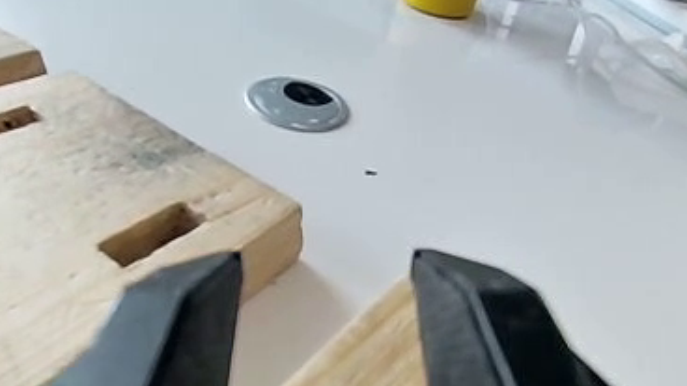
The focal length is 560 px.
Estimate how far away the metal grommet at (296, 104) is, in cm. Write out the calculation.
True span ≈ 5.6 cm
Opposite edges: (248, 96), (347, 113)
Span in pixels = √((347 − 248)² + (113 − 96)²) = 100 px
Depth = focal length × true span ÷ span in pixels = 560 × 5.6 ÷ 100 = 31.4 cm
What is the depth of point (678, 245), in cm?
27.8
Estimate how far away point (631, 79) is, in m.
0.456
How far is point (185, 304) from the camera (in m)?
0.077
